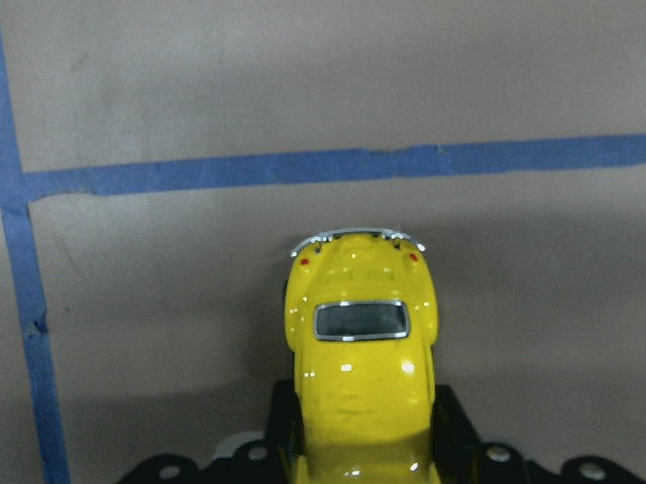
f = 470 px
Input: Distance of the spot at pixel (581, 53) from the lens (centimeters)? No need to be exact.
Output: About 14 cm
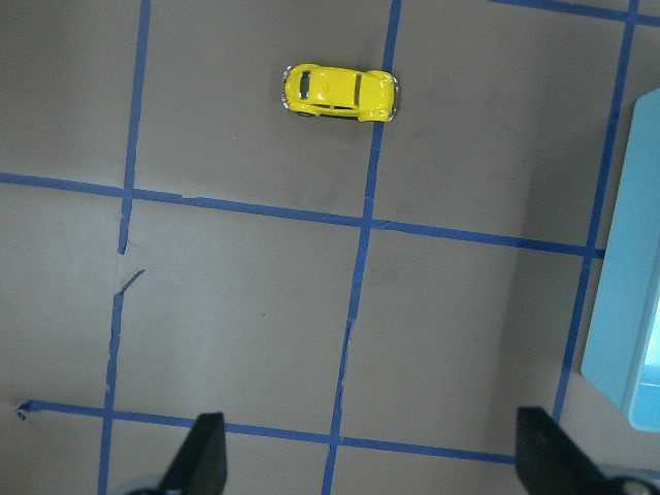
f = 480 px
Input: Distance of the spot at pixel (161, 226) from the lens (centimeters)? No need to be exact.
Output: About 50 cm
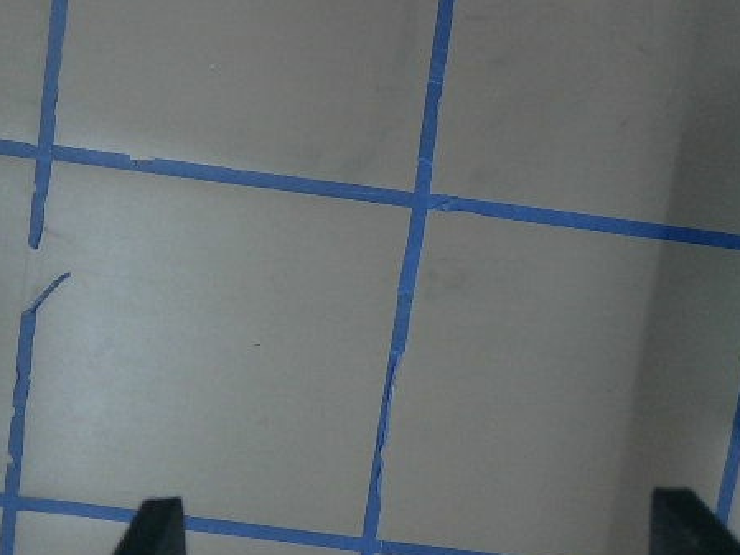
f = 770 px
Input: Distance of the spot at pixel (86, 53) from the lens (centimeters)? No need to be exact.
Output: About 48 cm
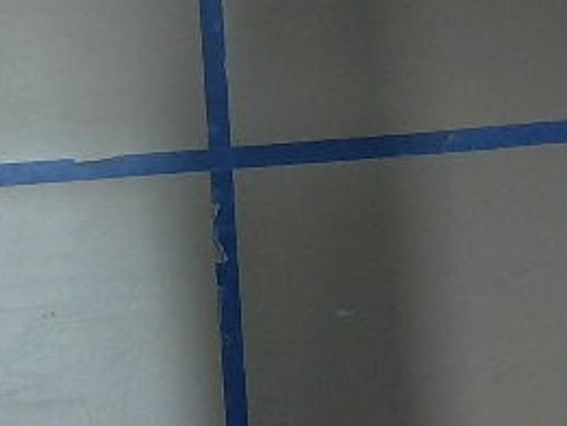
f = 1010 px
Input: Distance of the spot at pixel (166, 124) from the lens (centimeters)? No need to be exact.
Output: About 44 cm
